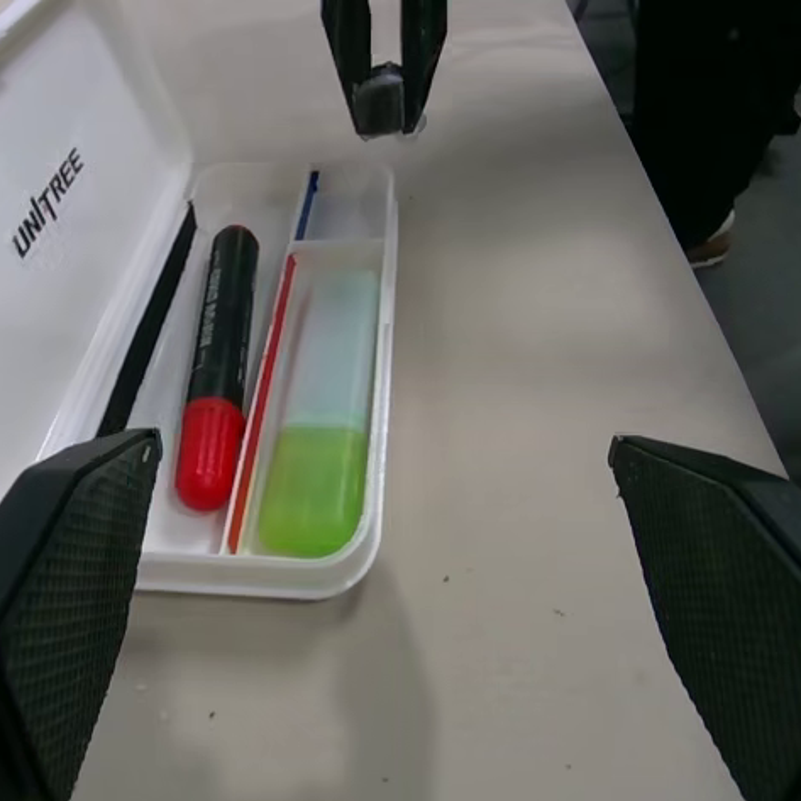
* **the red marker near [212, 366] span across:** 1.7 cm
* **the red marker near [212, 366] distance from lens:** 21.2 cm
